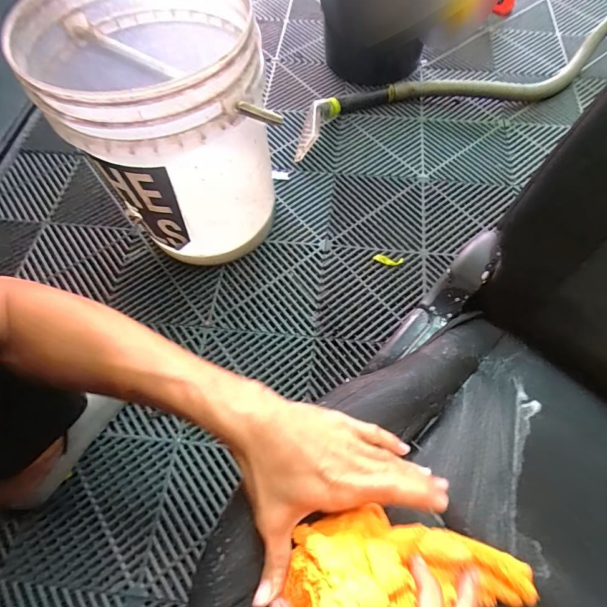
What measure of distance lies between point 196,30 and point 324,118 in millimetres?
344

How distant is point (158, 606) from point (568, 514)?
1.714ft

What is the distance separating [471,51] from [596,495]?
1.113 meters

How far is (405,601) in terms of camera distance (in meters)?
0.242

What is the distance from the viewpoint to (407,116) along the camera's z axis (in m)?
0.899

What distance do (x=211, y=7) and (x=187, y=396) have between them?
593 mm

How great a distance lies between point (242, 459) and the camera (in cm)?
29.4

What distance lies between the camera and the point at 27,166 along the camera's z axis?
2.916ft

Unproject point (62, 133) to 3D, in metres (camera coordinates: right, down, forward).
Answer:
(-0.305, -0.216, 0.492)

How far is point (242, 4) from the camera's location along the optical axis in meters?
0.556

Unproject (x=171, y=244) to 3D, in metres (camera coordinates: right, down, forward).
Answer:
(-0.237, -0.107, 0.687)

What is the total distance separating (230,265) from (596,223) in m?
0.594

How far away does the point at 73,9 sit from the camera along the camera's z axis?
1.798ft

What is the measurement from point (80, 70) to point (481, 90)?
847mm

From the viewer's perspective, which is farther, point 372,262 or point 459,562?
point 372,262

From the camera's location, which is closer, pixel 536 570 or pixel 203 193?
pixel 536 570

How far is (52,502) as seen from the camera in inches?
23.04

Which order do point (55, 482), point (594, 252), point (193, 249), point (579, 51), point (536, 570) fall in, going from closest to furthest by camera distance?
point (536, 570) < point (594, 252) < point (55, 482) < point (193, 249) < point (579, 51)

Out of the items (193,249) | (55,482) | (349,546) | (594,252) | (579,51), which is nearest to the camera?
(349,546)

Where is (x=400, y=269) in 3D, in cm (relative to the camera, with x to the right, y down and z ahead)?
(19.4, -6.7, 72.0)

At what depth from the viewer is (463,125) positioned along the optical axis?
34.73 inches

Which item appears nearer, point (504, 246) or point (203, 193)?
point (504, 246)

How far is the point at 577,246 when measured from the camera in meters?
0.382
